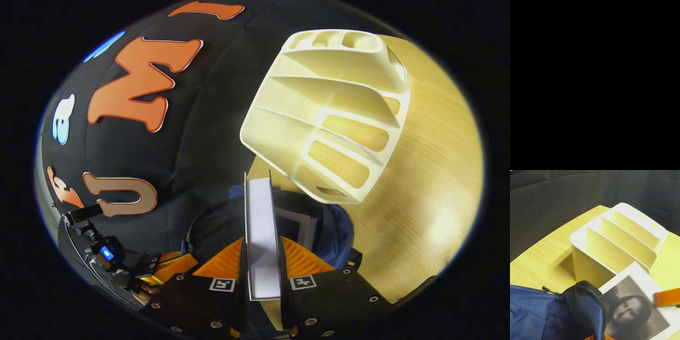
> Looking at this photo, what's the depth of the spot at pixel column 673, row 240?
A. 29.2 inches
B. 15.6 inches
A. 29.2 inches
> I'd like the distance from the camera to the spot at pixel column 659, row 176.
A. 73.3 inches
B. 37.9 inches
B. 37.9 inches
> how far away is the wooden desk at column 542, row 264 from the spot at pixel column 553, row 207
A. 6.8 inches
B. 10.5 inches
B. 10.5 inches
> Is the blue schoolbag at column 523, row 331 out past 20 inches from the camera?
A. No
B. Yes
A. No
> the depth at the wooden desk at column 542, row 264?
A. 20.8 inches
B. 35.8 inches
A. 20.8 inches
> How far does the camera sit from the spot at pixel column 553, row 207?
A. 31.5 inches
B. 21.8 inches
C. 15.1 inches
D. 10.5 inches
B. 21.8 inches
